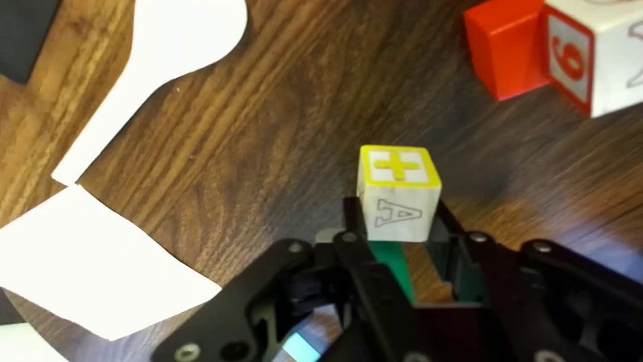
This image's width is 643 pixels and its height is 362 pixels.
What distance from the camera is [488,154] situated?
0.639 feet

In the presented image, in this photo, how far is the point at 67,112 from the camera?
0.172m

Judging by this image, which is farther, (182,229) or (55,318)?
(55,318)

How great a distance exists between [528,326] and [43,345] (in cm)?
148.3

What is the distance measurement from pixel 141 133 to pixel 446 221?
0.147 meters

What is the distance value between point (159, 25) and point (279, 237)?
5.36 inches

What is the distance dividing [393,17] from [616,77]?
8.0cm

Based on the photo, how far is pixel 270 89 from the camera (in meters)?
0.167

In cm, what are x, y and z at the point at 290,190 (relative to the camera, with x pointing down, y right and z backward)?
(0.4, -1.9, -20.7)

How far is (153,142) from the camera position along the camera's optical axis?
0.184m

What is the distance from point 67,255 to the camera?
23.7 cm

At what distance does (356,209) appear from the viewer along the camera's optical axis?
0.495ft

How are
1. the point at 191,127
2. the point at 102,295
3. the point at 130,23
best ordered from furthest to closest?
the point at 102,295
the point at 191,127
the point at 130,23

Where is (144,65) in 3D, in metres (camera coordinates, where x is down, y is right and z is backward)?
(-0.047, -0.072, -0.148)

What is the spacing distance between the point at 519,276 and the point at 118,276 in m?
0.250

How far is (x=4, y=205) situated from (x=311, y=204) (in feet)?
0.569

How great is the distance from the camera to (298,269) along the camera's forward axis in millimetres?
111

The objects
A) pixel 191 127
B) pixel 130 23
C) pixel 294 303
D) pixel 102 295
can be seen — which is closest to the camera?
pixel 294 303

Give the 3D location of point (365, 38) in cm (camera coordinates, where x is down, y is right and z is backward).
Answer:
(-6.0, 1.7, -15.4)

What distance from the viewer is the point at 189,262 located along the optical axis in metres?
0.246

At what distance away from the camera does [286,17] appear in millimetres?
148

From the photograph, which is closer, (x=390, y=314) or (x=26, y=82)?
(x=390, y=314)

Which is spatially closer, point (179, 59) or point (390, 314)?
point (390, 314)
